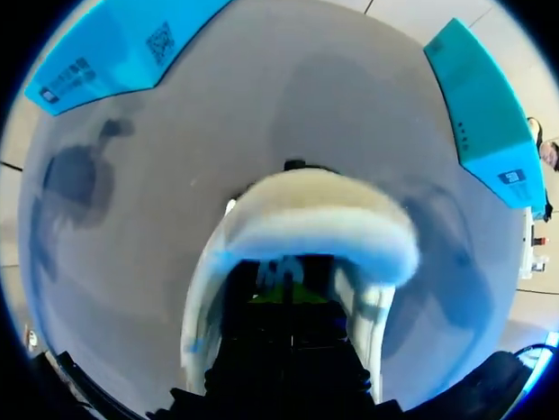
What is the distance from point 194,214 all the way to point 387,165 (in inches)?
7.10

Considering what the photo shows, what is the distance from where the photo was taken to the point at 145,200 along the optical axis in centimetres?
13.8

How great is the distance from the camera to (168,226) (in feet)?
0.455

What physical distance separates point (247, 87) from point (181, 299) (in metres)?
0.203

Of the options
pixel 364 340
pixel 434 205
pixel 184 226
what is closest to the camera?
pixel 364 340

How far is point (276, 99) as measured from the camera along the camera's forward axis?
0.156m

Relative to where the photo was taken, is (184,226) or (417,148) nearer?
(184,226)

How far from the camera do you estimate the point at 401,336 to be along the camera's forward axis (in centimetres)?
14.8

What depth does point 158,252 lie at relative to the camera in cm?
13.6

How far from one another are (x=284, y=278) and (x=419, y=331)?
0.208 m

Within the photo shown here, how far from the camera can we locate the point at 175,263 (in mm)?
137

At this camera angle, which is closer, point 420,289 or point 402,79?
point 420,289

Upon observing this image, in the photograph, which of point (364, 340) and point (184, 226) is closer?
point (364, 340)

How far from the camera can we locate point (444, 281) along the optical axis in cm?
15.8

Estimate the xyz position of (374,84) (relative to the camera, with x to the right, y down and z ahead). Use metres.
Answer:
(0.111, -0.153, 0.171)

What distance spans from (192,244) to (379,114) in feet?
0.732

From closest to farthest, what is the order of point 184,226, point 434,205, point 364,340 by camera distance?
point 364,340
point 184,226
point 434,205

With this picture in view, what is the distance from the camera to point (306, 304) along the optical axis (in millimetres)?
78

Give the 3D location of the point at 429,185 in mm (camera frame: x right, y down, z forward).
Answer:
(170, -29, 165)

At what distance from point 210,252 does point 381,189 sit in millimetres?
158

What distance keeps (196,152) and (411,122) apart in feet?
0.783

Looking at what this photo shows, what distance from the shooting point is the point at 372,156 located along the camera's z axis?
160 millimetres

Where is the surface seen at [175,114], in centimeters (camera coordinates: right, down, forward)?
(-10.2, -9.2, 14.7)
